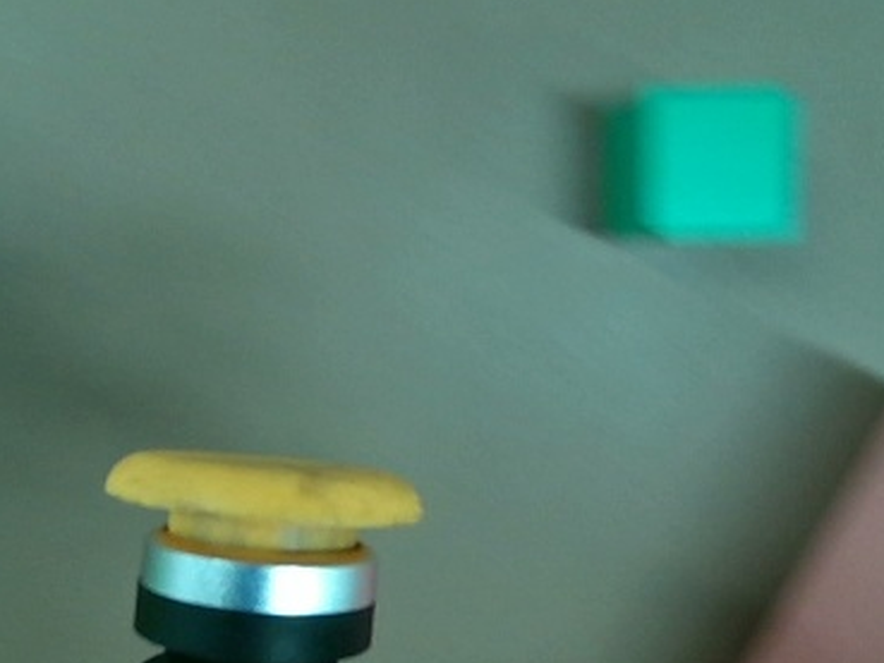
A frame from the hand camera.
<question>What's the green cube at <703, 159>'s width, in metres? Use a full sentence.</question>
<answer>The green cube at <703, 159> is approximately 0.064 m in width.</answer>
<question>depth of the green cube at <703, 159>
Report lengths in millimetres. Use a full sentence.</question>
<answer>The depth of the green cube at <703, 159> is 306 mm.</answer>
